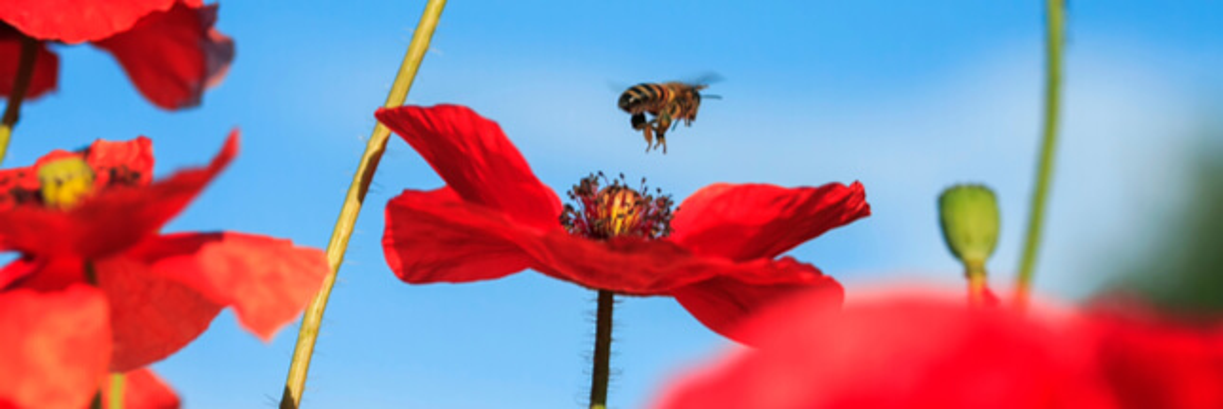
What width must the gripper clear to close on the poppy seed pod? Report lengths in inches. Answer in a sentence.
Side to side, the width of the poppy seed pod is about 0.3 inches.
